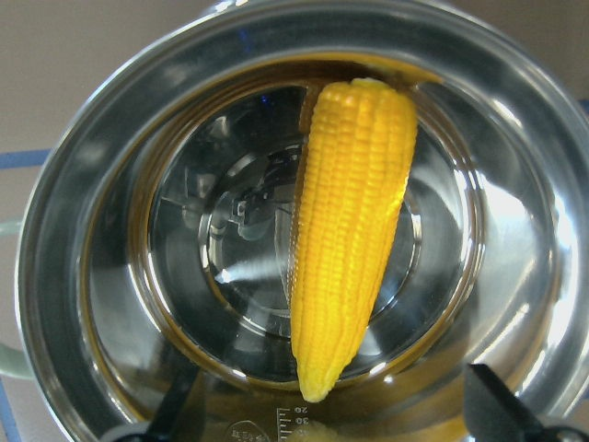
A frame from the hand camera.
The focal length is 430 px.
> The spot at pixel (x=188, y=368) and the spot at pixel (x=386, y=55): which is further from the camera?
The spot at pixel (x=188, y=368)
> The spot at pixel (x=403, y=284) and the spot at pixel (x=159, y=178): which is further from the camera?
The spot at pixel (x=403, y=284)
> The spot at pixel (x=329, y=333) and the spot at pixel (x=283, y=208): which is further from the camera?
The spot at pixel (x=283, y=208)
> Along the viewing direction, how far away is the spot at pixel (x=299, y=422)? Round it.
About 24 centimetres
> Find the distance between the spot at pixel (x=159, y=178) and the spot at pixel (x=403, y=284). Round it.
About 16 centimetres
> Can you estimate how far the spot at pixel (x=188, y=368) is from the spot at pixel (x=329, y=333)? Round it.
About 8 centimetres
